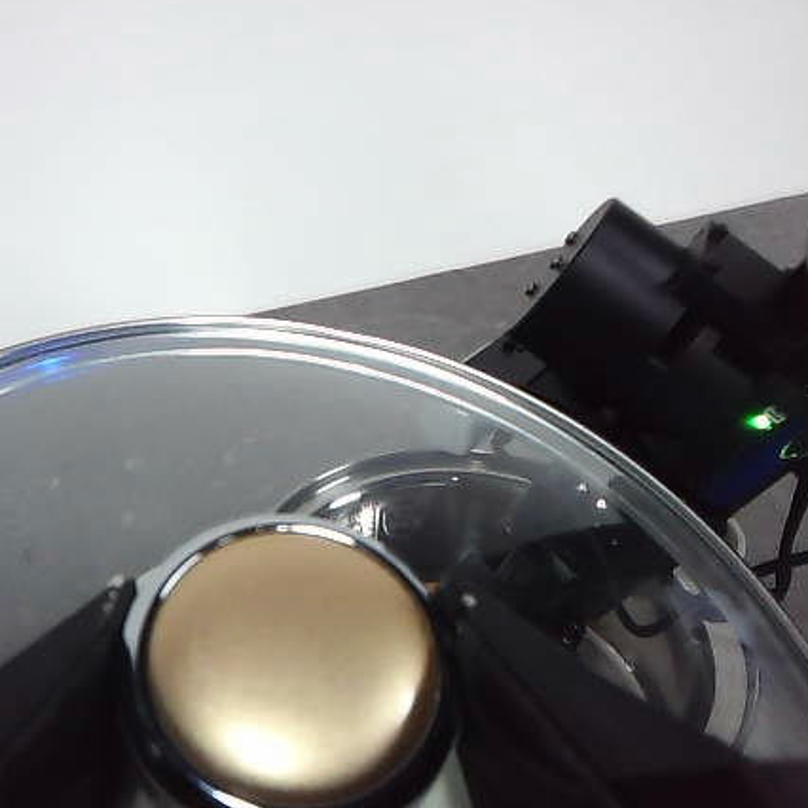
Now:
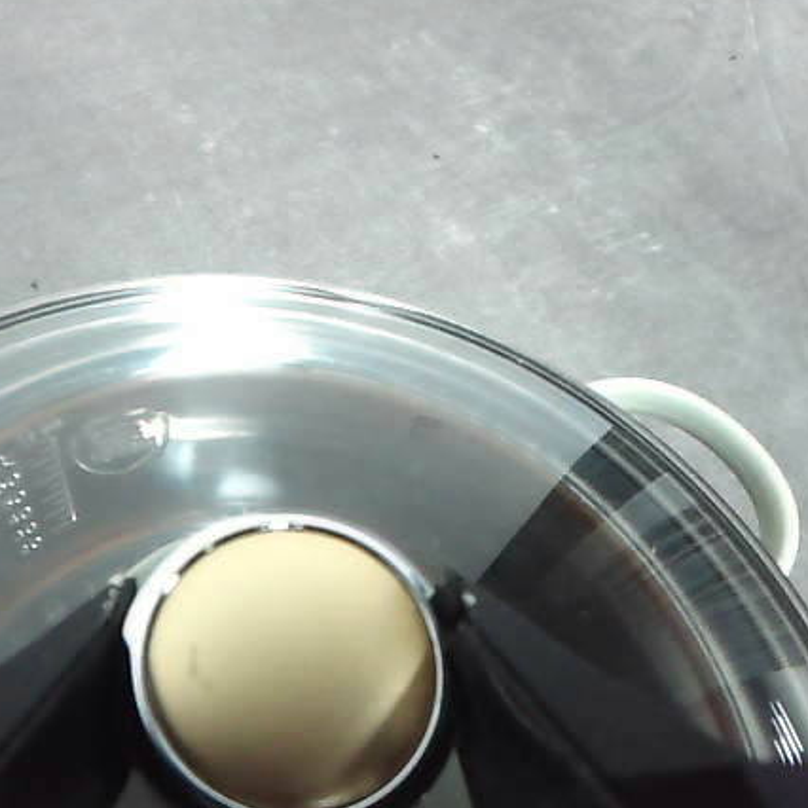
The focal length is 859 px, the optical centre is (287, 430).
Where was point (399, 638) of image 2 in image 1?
moved
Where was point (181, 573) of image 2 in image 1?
moved
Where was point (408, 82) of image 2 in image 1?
hidden
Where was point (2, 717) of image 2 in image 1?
on the gripper
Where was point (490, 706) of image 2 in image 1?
on the gripper
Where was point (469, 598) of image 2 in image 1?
on the gripper
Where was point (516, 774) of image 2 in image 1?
on the gripper
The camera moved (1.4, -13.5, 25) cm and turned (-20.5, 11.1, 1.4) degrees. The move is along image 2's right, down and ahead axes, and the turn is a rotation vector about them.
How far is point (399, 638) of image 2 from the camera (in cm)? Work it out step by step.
Same point in image 1: it moved, so can't triangulate
Depth ≈ 11.4 cm
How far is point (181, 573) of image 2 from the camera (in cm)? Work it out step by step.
Same point in image 1: it moved, so can't triangulate
Depth ≈ 11.9 cm
